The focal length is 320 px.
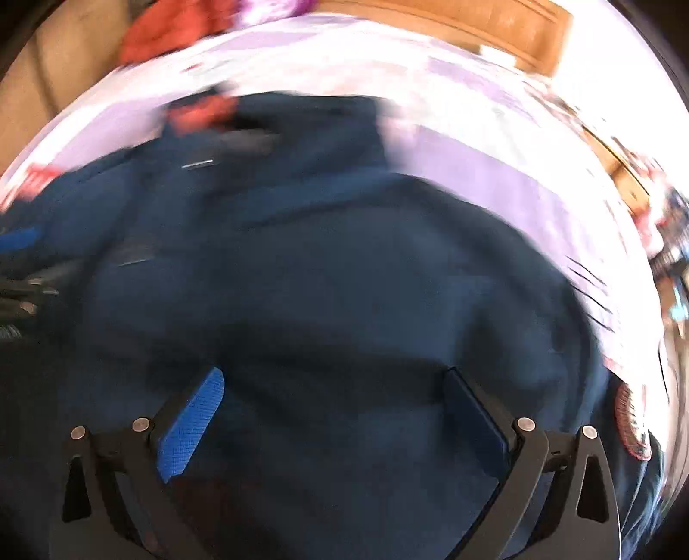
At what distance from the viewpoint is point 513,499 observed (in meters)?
0.044

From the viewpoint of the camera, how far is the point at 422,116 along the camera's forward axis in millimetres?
285

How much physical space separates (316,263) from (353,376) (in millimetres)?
50

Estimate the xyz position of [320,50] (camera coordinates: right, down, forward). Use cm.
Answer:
(-4.2, -44.0, 39.7)

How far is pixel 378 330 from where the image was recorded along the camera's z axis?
0.117 metres

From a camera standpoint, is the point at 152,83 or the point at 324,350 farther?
the point at 152,83

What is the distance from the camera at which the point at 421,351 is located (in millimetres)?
116

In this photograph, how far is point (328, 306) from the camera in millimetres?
120

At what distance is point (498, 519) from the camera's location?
0.040 metres

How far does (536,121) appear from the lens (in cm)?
34.2

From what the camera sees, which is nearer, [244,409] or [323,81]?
[244,409]

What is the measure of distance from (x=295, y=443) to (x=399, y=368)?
0.048 meters

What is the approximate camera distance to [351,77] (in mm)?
330

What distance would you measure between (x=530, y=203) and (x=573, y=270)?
0.244ft

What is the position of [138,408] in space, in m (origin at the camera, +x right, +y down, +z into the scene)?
(-0.081, 0.041, 0.094)

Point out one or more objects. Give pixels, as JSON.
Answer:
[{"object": "wooden headboard", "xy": [473, 26]}]

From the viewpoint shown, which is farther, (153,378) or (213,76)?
(213,76)

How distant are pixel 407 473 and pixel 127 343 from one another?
12.5 centimetres
